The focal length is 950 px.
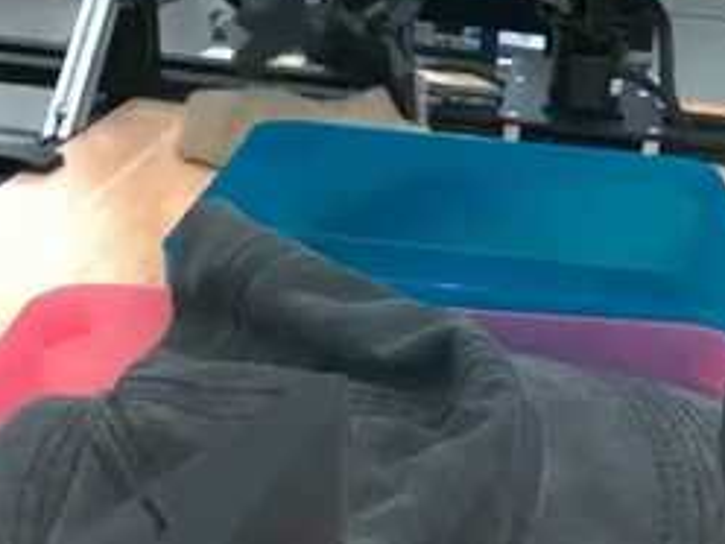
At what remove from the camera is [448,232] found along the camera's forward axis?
54.1 cm

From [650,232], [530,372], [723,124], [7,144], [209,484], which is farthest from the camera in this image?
[723,124]

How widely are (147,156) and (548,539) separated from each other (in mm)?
495

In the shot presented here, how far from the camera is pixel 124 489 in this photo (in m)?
0.25

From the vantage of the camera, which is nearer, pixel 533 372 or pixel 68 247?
pixel 533 372

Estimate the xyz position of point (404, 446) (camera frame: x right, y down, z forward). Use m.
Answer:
(0.012, 0.045, 0.246)

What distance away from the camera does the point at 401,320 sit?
0.28 metres

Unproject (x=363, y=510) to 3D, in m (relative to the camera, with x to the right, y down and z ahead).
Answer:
(0.001, 0.057, 0.229)

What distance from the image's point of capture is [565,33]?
27.69 inches

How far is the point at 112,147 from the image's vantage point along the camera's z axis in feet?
2.24

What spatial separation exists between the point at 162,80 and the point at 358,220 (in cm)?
31.9

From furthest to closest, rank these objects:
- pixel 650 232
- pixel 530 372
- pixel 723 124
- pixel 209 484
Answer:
1. pixel 723 124
2. pixel 650 232
3. pixel 530 372
4. pixel 209 484

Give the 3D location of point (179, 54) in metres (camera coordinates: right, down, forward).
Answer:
(-0.157, -0.191, 0.845)

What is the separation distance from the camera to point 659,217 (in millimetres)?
510

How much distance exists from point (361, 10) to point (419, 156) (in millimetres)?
129

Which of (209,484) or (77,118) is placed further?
(77,118)

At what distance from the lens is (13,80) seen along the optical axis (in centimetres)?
82.8

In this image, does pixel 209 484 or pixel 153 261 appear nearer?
pixel 209 484

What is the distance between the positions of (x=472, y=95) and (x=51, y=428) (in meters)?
0.58

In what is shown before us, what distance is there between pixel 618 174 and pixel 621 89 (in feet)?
0.86

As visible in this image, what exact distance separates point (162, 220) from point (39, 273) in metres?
0.09

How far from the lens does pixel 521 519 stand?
0.773ft

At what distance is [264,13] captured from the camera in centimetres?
57.9
